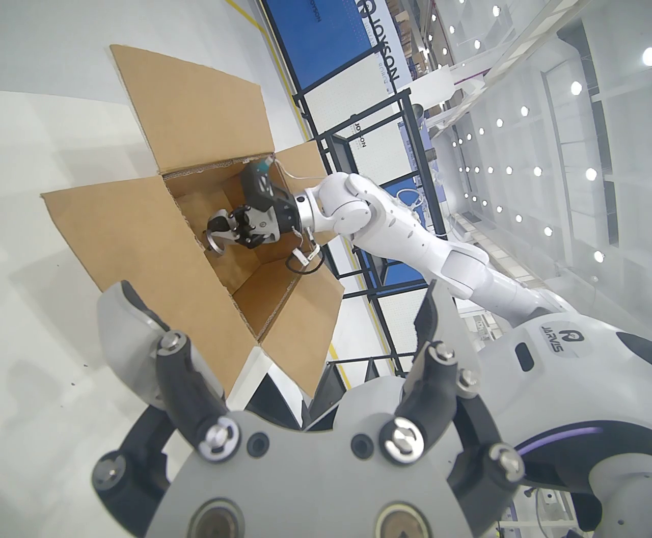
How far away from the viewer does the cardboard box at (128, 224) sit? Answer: roughly 0.19 meters
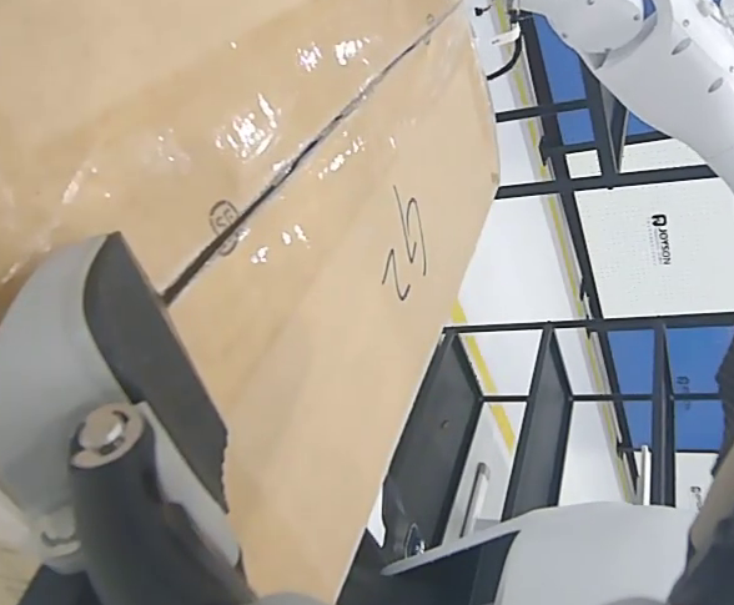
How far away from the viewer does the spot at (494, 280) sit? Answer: roughly 2.60 meters
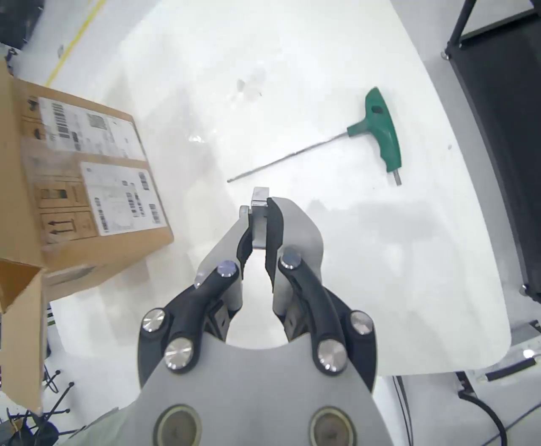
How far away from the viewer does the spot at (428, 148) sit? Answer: roughly 0.17 meters
